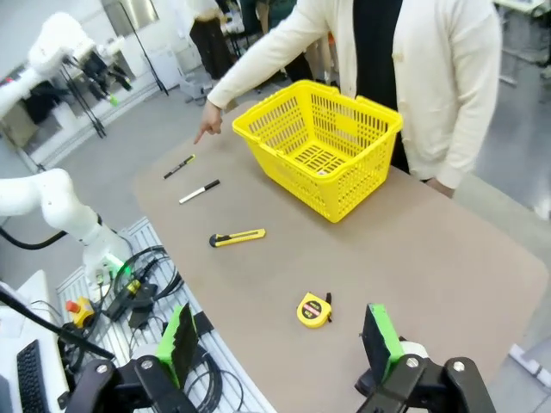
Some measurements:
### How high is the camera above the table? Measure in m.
0.578 metres

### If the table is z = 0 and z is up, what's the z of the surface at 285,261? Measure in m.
0.000 metres

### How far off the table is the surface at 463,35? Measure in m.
0.363 metres

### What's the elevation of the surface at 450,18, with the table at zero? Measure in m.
0.394 metres

